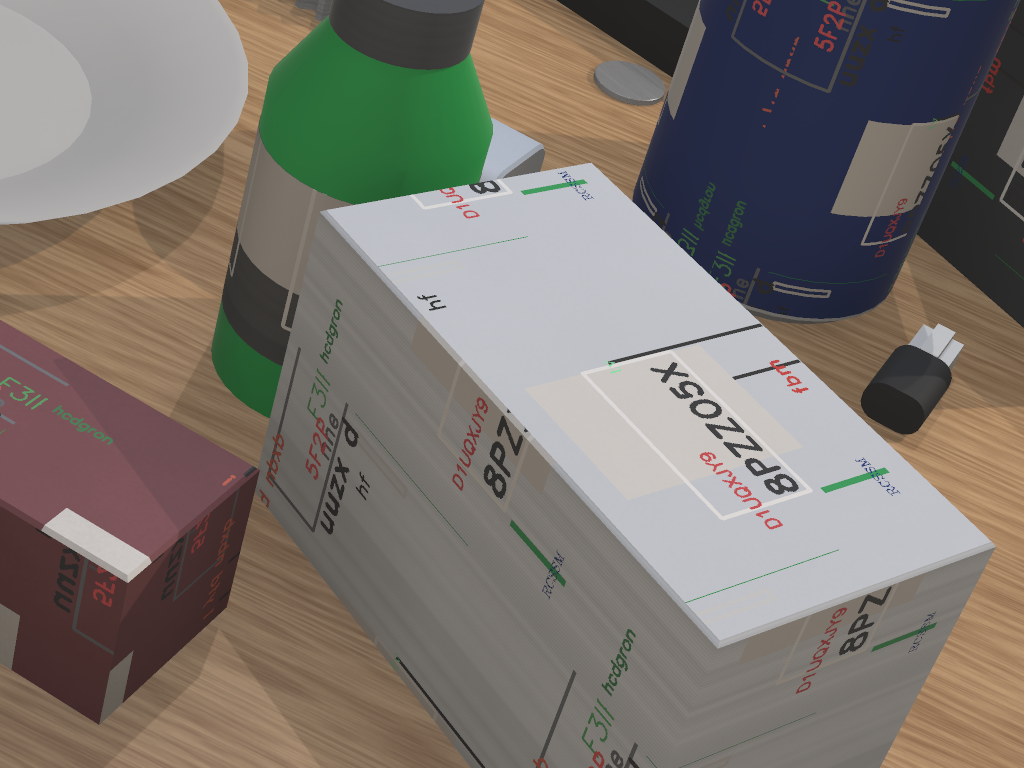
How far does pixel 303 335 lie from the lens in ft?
1.412

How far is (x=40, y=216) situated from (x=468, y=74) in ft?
0.346

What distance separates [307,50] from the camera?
0.445m

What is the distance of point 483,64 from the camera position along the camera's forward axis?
62.9cm

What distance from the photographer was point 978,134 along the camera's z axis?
590 mm

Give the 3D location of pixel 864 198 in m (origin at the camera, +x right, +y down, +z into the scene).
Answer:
(0.087, -0.046, 0.536)

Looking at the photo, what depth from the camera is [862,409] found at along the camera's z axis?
541mm

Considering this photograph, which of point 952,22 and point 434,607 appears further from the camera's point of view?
point 952,22

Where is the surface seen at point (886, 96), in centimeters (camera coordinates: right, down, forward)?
(8.9, -6.8, 51.7)

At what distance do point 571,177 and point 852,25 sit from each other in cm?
9.8

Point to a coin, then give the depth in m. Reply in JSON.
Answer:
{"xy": [629, 83], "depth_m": 0.638}

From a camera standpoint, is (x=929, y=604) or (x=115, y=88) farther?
(x=115, y=88)

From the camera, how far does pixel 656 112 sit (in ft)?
2.076

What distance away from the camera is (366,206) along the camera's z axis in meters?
0.421

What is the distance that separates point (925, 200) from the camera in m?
0.553

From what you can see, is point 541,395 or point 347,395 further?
point 347,395

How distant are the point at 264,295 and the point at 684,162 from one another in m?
0.134

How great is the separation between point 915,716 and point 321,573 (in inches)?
5.06
